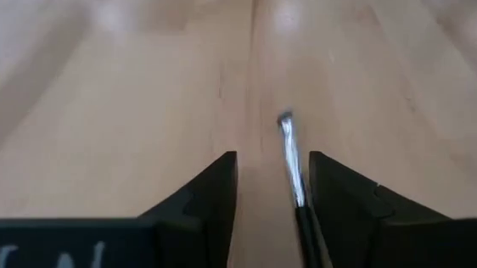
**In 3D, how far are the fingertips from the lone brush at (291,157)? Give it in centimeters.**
About 1.5 cm straight-line.

